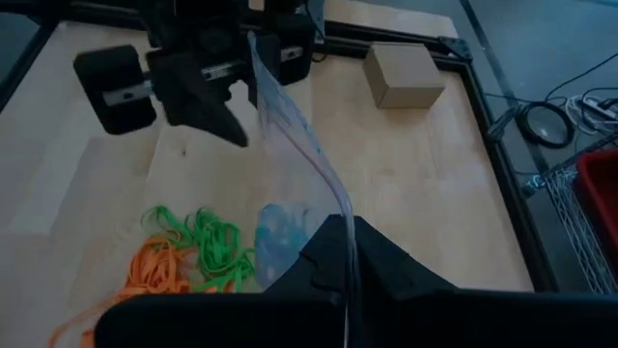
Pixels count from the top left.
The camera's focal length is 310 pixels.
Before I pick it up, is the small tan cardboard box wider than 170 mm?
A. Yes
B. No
B
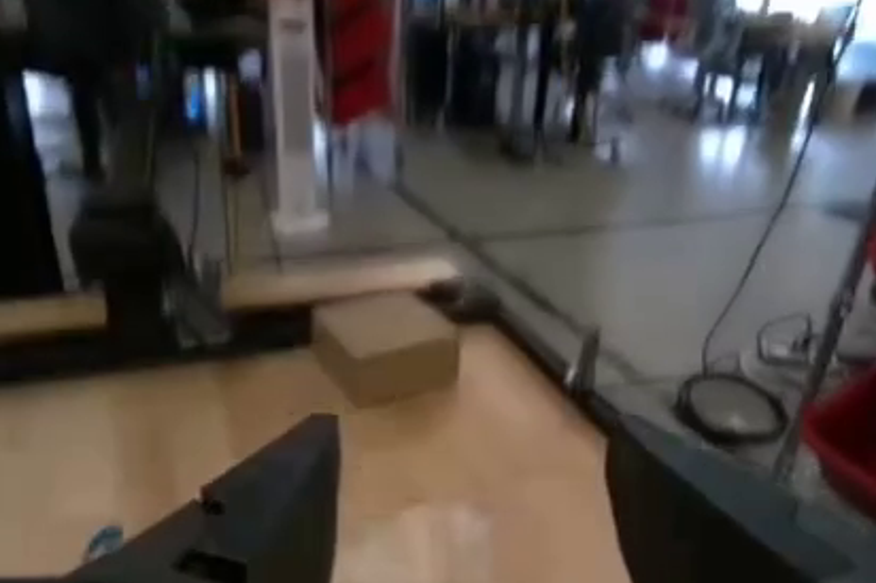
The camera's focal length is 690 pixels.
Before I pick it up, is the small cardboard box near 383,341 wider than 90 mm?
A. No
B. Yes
B
